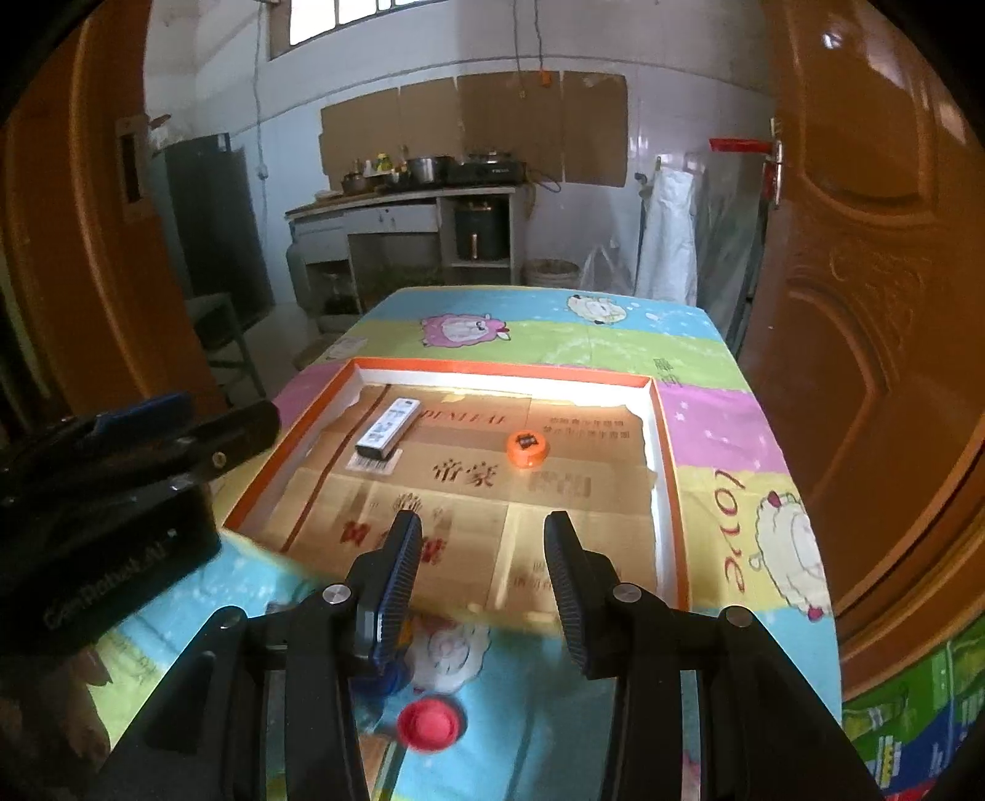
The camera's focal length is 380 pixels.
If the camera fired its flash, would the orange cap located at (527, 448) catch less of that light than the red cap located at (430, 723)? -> Yes.
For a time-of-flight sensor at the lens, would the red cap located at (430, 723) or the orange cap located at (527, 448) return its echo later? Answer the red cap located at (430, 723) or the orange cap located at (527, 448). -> The orange cap.
